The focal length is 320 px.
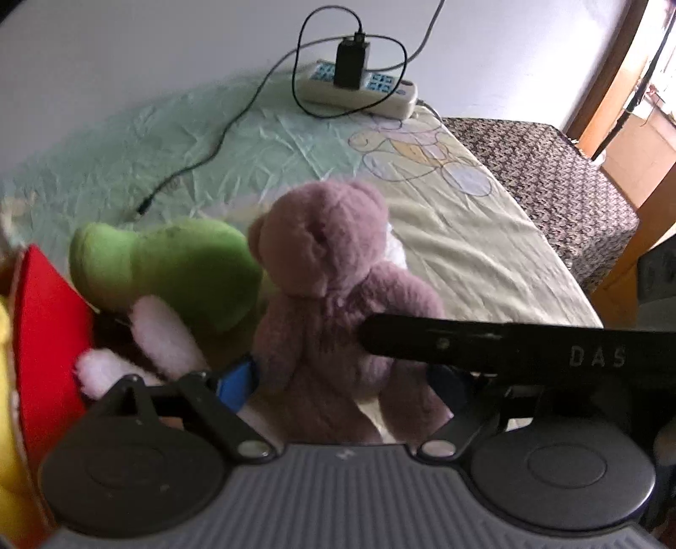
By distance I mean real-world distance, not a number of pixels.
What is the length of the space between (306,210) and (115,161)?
1.145ft

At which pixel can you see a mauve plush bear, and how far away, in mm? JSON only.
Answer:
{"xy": [330, 287], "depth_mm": 117}

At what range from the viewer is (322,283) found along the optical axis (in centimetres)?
11.5

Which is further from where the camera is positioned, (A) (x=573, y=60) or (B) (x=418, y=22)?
(A) (x=573, y=60)

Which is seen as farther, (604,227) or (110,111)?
(604,227)

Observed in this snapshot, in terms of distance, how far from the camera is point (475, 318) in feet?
0.802

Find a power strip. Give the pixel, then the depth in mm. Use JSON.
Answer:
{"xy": [359, 88], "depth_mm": 363}

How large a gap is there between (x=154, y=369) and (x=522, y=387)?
15.5cm

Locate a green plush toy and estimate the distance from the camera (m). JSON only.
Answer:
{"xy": [177, 270], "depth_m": 0.152}

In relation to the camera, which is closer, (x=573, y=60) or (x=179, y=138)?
(x=179, y=138)

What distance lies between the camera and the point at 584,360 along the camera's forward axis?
0.074 metres

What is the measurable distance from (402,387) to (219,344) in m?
0.138

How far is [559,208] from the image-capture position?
0.573 metres

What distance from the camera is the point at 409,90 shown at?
0.386 m

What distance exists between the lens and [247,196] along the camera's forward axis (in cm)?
28.2

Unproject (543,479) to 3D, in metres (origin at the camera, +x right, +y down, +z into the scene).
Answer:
(0.039, 0.040, 0.044)

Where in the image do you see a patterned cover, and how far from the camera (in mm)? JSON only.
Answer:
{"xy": [549, 178], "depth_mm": 632}

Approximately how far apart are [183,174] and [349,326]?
280 mm

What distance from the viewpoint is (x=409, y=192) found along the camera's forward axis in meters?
0.315

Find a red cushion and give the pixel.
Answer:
[46,338]

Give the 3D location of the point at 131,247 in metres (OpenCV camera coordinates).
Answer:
(-0.124, -0.019, 0.148)

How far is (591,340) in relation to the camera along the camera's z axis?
2.88 inches
